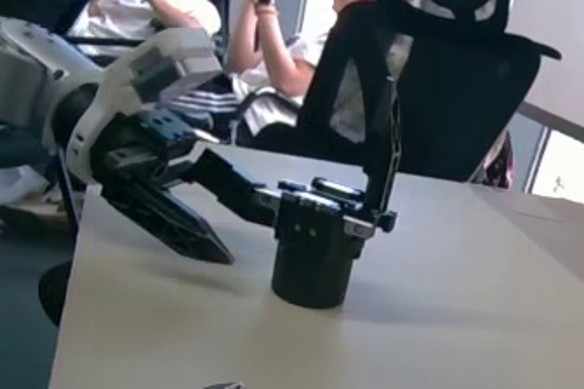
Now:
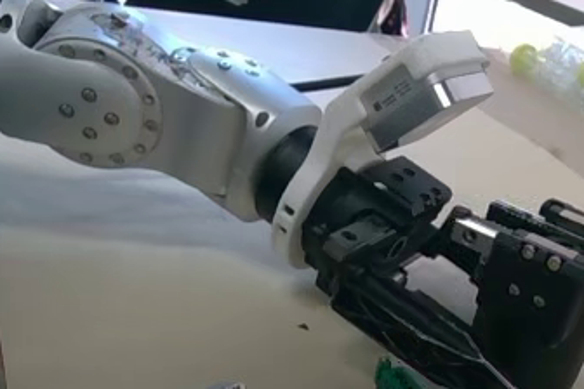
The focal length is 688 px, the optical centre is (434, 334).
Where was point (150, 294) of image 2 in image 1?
out of view
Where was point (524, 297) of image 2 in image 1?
moved
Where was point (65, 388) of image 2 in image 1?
out of view
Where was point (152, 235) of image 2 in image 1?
out of view
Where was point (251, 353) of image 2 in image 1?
out of view
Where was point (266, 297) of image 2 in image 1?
out of view
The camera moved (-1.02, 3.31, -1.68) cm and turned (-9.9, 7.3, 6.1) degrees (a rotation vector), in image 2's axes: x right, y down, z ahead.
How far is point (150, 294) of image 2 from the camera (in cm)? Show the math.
Match in image 1: out of view, so can't triangulate
Depth by eye ~ 27.1 cm
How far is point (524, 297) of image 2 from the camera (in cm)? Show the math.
Match in image 1: it moved, so can't triangulate
Depth by eye ~ 24.5 cm
